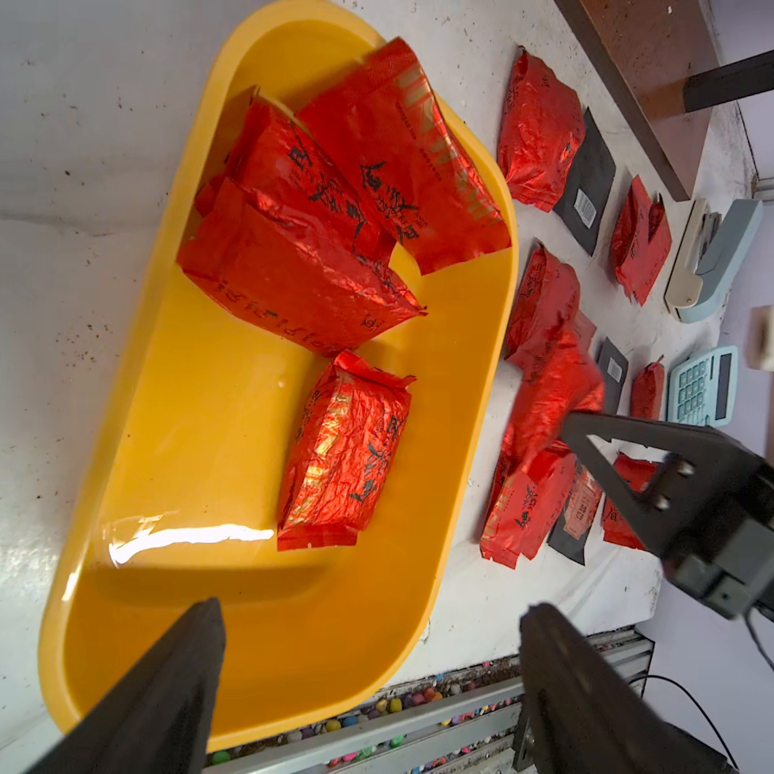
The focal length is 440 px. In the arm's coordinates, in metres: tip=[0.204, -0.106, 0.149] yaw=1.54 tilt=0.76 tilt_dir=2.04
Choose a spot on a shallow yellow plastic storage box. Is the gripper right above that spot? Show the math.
Shallow yellow plastic storage box: at (326, 611)
Going straight down, the gripper lands at: (187, 469)
Gap right in the image ~ 0.062 m
Gap up in the image ~ -0.083 m
Image right, in the arm's axes = (cos(yaw), sin(yaw)) = (cos(1.54), sin(1.54)) = (0.031, 1.000)
Image up, in the arm's axes = (-sin(yaw), cos(yaw)) = (-1.000, 0.031)
Move = gap right * image right + gap up * image up = 0.062 * (0.031, 1.000) + (-0.083) * (-1.000, 0.031) = (0.085, 0.059) m
Goal = tip + move = (0.204, -0.106) + (0.085, 0.059) = (0.289, -0.047) m
Length of the move = sqrt(0.085**2 + 0.059**2) = 0.103 m
Lined up (within 0.02 m)? 0.103 >= 0.02, so no
